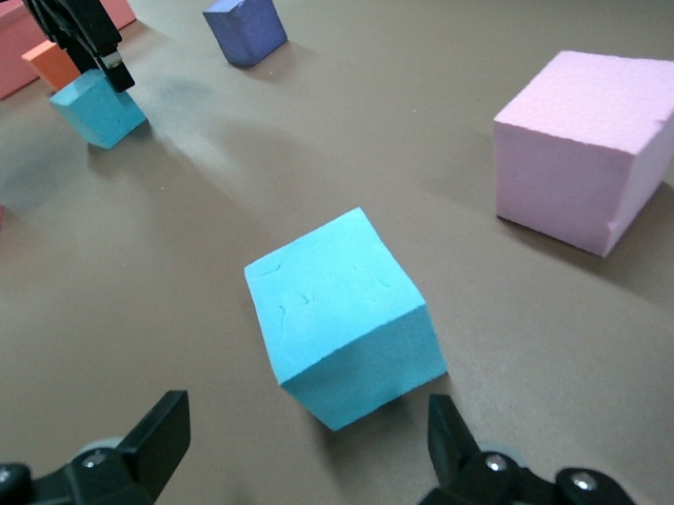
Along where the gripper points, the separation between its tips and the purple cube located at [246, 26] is 334 millimeters.
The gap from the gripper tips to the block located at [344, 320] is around 40 millimeters.
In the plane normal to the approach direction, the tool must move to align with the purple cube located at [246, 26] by 92 millimeters to the left and 283 millimeters up.
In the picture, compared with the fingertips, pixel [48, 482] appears lower.
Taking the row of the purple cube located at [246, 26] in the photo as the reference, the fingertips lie below it.
